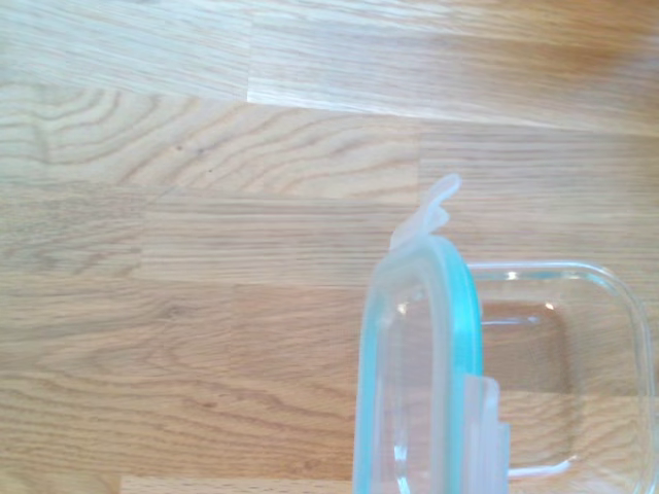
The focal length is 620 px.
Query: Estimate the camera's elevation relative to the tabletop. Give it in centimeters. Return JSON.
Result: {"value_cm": 34.1}
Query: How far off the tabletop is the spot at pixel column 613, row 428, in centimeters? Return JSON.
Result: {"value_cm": 0.0}
